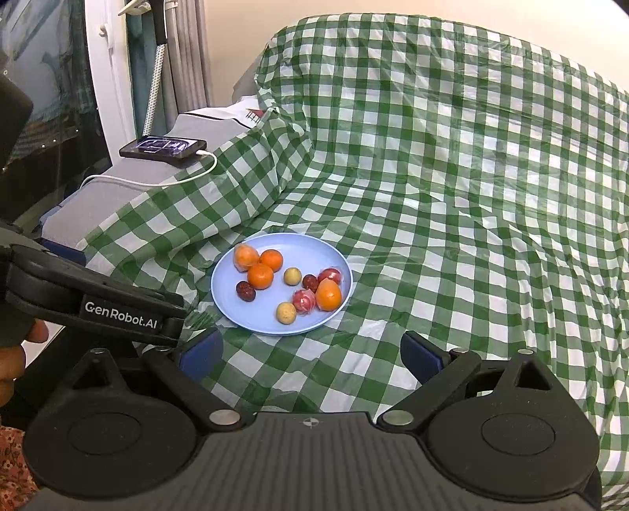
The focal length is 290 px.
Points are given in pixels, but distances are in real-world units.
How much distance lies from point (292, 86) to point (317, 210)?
37.6cm

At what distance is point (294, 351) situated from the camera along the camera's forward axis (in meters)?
0.348

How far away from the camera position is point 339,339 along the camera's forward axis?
0.366 meters

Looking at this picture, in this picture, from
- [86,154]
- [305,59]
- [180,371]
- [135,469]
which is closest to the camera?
[135,469]

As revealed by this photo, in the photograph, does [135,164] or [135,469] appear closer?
[135,469]

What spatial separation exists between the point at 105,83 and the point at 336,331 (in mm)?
1171

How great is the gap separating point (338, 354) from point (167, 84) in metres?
0.974

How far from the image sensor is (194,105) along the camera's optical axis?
0.908 metres

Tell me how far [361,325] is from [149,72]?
96.8cm

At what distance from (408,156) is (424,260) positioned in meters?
0.306

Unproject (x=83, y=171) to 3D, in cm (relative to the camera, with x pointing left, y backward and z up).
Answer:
(122.0, -116.5, 48.7)

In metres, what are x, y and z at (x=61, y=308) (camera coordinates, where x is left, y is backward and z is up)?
(0.102, -0.087, -0.019)

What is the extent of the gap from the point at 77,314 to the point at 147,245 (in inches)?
10.38

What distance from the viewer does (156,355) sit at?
8.2 cm

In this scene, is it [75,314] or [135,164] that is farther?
[135,164]

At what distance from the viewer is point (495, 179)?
1.899 ft

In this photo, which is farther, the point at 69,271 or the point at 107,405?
the point at 69,271

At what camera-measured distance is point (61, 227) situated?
0.282 m

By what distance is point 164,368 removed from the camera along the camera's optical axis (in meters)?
0.075

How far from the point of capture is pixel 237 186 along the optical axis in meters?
0.486

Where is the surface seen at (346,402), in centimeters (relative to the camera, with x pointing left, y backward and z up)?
(-3.8, -29.8, -15.4)

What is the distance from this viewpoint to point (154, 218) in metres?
0.364

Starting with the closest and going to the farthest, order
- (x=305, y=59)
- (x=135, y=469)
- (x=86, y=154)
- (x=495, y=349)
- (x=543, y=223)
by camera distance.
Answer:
(x=135, y=469)
(x=495, y=349)
(x=543, y=223)
(x=305, y=59)
(x=86, y=154)
